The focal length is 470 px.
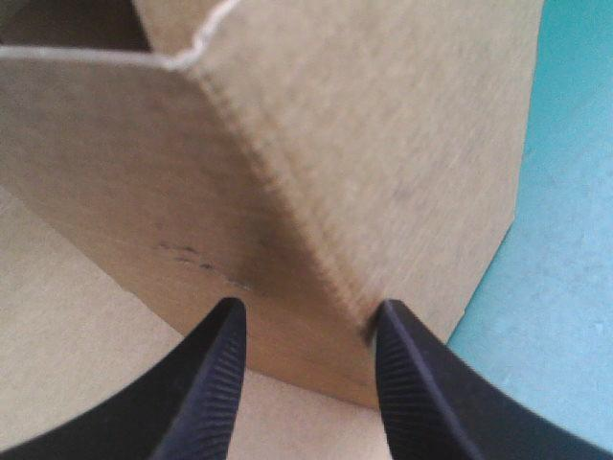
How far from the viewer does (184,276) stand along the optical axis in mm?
144

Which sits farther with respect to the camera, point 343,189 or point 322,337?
point 322,337

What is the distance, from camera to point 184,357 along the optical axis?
88 millimetres

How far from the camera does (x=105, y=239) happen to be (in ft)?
0.484

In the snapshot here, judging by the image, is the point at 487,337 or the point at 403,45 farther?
the point at 487,337

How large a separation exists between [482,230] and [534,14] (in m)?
0.078

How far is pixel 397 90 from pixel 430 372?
53 mm

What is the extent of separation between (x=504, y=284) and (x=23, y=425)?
25.0 cm

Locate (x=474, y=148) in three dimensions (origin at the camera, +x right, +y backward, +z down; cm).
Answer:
(5.0, -14.0, -1.8)

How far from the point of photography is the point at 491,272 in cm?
21.7

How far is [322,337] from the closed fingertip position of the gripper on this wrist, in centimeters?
1.2

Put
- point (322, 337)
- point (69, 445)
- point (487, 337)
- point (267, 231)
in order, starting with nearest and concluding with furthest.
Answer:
point (69, 445)
point (267, 231)
point (322, 337)
point (487, 337)

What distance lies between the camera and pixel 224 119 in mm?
62

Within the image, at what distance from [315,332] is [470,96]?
0.246 feet

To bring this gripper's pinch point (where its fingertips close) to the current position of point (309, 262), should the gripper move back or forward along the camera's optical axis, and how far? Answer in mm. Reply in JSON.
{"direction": "back", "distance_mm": 30}

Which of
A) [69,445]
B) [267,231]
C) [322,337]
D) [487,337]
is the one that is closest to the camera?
[69,445]

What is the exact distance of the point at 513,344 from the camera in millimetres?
198

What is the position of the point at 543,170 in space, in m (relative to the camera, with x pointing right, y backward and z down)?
(0.118, -0.237, -0.019)

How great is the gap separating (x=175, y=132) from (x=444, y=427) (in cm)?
5.8

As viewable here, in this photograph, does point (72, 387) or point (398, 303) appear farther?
point (72, 387)

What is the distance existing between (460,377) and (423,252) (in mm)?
55

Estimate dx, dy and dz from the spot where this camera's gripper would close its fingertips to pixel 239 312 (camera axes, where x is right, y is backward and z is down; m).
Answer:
(-0.017, 0.011, -0.008)

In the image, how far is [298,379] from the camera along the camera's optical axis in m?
0.210

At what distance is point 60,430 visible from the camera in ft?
0.212

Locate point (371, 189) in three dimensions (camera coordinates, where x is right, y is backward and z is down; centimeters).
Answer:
(1.3, -9.6, -0.4)

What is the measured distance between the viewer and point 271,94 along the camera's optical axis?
65 mm

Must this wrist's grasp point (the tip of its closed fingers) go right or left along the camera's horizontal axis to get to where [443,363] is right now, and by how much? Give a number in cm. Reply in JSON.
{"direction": "right", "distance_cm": 2.4}
